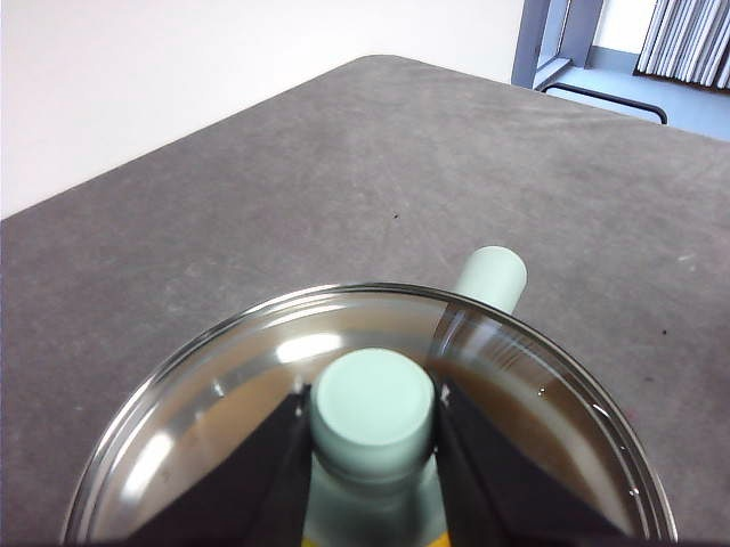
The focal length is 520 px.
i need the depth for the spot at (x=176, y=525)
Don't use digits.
Seven centimetres.

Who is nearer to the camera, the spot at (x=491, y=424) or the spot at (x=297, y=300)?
The spot at (x=491, y=424).

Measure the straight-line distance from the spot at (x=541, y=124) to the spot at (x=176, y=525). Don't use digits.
Sixty-seven centimetres.

